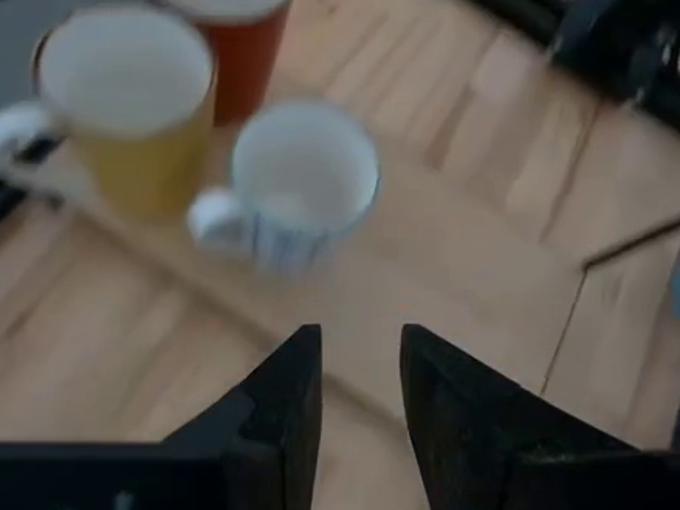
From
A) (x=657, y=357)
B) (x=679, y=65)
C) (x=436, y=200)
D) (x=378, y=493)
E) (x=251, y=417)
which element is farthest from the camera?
(x=679, y=65)

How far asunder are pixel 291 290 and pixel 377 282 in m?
0.066

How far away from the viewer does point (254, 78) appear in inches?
14.07

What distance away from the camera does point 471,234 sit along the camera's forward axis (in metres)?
0.422

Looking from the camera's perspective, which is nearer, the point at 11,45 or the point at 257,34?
the point at 257,34

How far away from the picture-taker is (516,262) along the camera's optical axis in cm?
42.2

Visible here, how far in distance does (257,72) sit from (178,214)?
0.116m

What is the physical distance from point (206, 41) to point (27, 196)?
0.213 m

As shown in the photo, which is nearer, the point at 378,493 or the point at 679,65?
the point at 378,493

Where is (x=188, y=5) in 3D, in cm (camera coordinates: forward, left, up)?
(29.0, 8.8, 14.5)

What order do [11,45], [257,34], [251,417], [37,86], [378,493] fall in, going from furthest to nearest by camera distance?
[11,45] → [378,493] → [257,34] → [37,86] → [251,417]

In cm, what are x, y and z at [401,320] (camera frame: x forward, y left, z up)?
(37.9, -4.6, -4.9)

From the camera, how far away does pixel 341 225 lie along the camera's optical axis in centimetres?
27.3

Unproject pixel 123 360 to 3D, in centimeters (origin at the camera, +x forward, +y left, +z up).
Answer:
(36.0, 15.9, -7.7)

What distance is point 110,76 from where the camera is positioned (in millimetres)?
262

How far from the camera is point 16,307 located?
0.355m

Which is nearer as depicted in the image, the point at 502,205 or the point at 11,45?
the point at 502,205

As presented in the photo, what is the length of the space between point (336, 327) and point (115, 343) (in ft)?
0.538

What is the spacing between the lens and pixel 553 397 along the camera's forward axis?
433 mm

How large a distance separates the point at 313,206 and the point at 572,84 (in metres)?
0.454

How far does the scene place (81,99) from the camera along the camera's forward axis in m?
0.251

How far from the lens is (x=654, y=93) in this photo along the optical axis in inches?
23.18

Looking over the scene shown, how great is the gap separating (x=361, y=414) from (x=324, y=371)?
0.208ft
